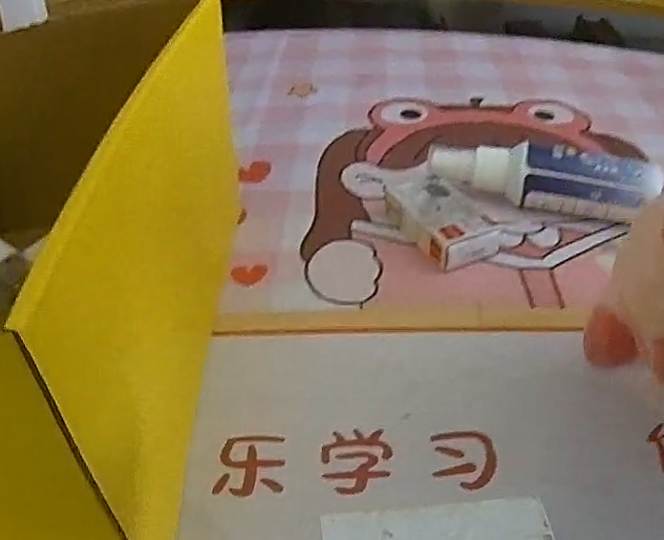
The spot at pixel 115,214 is how far from the camera?
A: 18.0cm B: 26.8cm C: 12.0cm D: 40.0cm
=> A
Is the spot at pixel 82,157 or is the spot at pixel 478,10 the farther one from the camera?
A: the spot at pixel 82,157 B: the spot at pixel 478,10
=> B
Camera distance of the spot at pixel 567,245?
A: 7.7cm B: 3.7cm C: 33.5cm D: 16.1cm
=> C
Could you estimate how far the spot at pixel 486,531 is from the camera?
A: 13.5cm B: 9.2cm C: 28.9cm D: 19.7cm
=> A
What depth would a depth sensor at the camera report for the spot at pixel 587,250?
A: 61.3cm B: 33.1cm
=> B
Find the distance between the spot at pixel 115,214 and the spot at pixel 587,250.
A: 93.6cm B: 46.8cm C: 23.4cm D: 11.7cm
=> C
How far is the spot at pixel 567,245 to the spot at pixel 486,531?
A: 22.7cm B: 12.1cm
=> A
